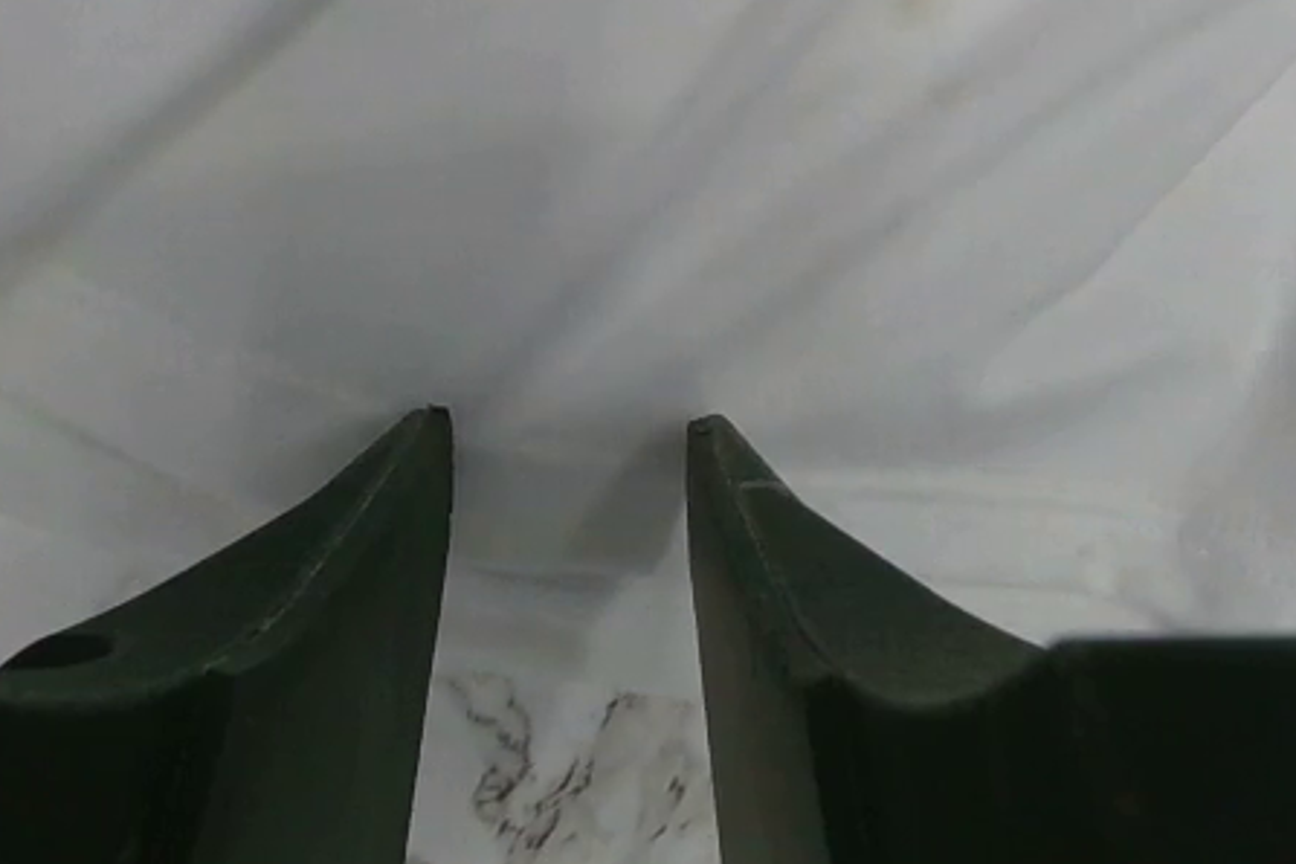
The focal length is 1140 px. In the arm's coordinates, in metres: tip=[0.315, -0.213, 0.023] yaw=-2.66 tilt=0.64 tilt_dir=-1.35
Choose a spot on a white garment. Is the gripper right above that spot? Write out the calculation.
White garment: pixel (937, 33)
Spot straight below the gripper: (564, 438)
Offset right in the image ≈ 0.047 m
Offset up in the image ≈ 0.051 m
Image right, in the arm's axes = (cos(yaw), sin(yaw)) = (cos(-2.66), sin(-2.66)) = (-0.886, -0.463)
Image up, in the arm's axes = (-sin(yaw), cos(yaw)) = (0.463, -0.886)
Move = offset right × image right + offset up × image up = 0.047 × (-0.886, -0.463) + 0.051 × (0.463, -0.886) = (-0.018, -0.067) m
New position = tip + move = (0.315, -0.213) + (-0.018, -0.067) = (0.297, -0.280) m
Length of the move = √((-0.018)² + (-0.067)²) = 0.069 m
Lined up (within 0.02 m)? 0.069 ≥ 0.02, so no
